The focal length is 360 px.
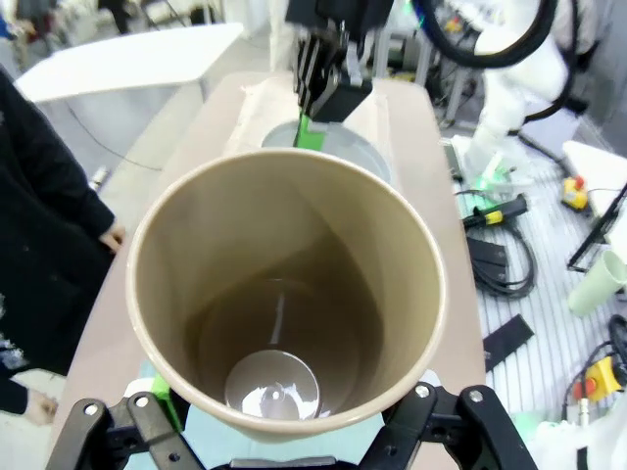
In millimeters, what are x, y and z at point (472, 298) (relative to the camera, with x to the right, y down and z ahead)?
(261, 87, 512)

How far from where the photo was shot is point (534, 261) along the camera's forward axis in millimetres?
723

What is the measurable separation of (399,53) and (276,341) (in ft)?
8.900

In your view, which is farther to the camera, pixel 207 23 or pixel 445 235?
pixel 207 23

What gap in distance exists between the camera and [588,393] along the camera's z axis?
48.7cm

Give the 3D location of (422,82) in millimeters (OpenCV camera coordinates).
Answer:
(791, -1086, 2164)

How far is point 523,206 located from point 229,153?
28.35 inches

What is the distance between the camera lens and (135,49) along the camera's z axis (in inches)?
48.73

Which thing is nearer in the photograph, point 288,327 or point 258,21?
point 288,327

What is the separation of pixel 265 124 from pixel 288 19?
57.2 cm

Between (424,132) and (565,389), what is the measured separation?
2.161 feet

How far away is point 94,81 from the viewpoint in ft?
3.449

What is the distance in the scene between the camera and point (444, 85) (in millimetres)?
2228

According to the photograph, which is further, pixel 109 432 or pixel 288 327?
pixel 288 327

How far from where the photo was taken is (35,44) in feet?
8.153

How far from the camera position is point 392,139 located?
76.7cm

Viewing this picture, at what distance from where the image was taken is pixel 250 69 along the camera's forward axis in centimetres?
294.8

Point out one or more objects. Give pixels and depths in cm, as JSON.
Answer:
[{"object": "tan cup", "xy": [283, 293], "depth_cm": 17.5}]
